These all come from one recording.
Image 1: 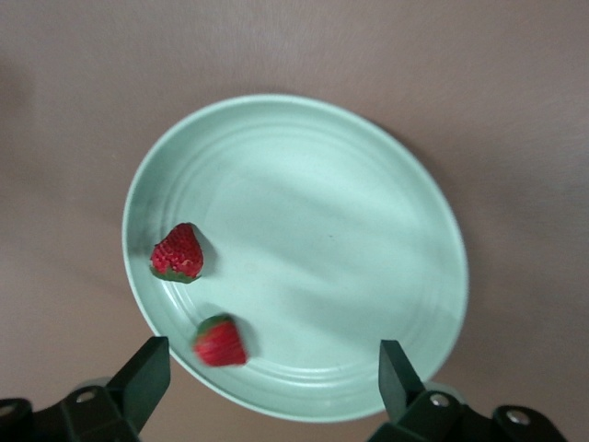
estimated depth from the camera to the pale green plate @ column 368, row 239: 19.9 centimetres
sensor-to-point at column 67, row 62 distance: 21.7 centimetres
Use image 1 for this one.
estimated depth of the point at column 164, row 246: 21.7 centimetres
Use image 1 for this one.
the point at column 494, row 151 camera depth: 17.3 centimetres
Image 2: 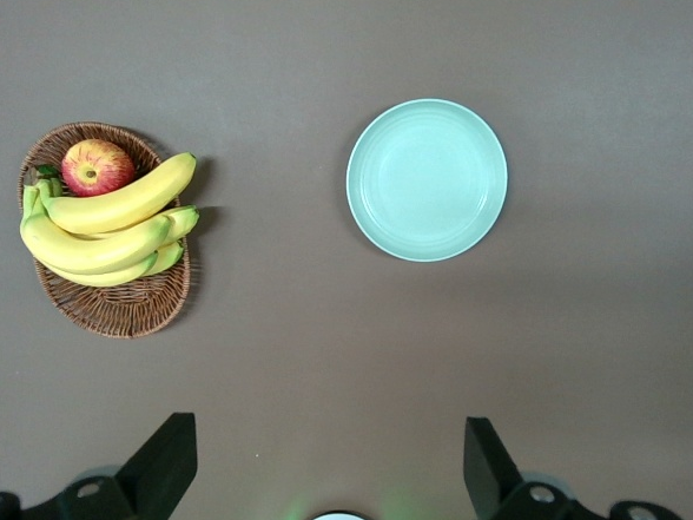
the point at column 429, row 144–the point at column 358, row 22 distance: 16.6 centimetres
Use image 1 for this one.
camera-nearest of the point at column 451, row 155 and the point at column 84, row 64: the point at column 451, row 155
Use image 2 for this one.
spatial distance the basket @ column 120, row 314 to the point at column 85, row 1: 39.0 centimetres
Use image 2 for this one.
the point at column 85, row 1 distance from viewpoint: 55.8 centimetres
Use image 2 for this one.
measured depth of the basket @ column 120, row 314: 63.2 centimetres
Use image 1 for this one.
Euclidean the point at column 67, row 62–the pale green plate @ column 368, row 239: 21.2 centimetres
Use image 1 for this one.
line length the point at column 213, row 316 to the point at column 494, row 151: 19.6 centimetres
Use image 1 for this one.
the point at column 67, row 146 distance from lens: 23.8 centimetres
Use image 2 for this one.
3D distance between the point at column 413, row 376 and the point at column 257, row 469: 28.4 centimetres
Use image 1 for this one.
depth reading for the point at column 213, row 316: 24.5 centimetres
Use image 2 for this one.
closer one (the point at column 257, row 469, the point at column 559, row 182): the point at column 559, row 182
